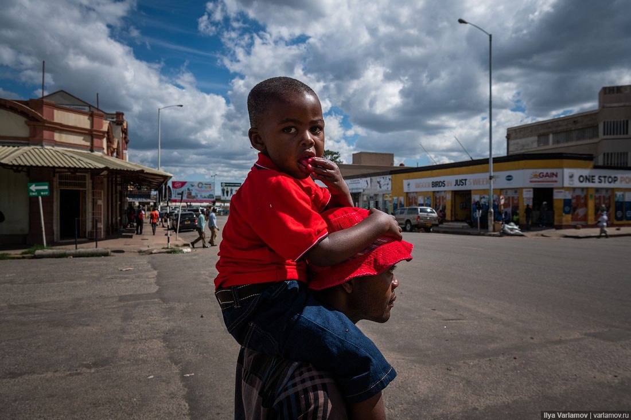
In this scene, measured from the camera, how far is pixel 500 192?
29.7m

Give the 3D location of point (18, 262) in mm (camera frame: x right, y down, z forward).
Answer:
(-9090, 1595, 12500)

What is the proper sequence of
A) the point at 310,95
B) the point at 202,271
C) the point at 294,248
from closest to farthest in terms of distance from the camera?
1. the point at 294,248
2. the point at 310,95
3. the point at 202,271

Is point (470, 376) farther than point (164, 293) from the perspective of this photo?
No

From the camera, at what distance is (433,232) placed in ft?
92.2

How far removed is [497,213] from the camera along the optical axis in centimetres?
2808

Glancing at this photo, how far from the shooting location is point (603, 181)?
2808 centimetres

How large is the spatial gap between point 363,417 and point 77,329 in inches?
213

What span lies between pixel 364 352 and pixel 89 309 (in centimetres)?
647

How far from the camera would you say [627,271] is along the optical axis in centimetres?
973

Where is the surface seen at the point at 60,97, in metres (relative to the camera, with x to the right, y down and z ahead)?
(-22.81, -10.06, 36.59)

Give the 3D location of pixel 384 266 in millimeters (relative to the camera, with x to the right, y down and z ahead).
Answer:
(237, 194, 1412)

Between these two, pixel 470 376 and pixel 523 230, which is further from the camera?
pixel 523 230

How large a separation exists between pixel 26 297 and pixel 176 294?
8.78 feet

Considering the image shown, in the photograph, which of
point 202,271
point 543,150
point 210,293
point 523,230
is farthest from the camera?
point 543,150

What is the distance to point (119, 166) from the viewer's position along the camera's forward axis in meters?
17.5

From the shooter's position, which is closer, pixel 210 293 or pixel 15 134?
pixel 210 293

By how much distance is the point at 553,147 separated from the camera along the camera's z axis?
144ft

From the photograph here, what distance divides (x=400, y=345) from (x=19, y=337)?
15.5 ft

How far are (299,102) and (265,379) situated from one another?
38.2 inches

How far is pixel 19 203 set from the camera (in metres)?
17.4

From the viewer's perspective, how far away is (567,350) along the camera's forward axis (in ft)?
15.1

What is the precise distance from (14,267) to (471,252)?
13838mm
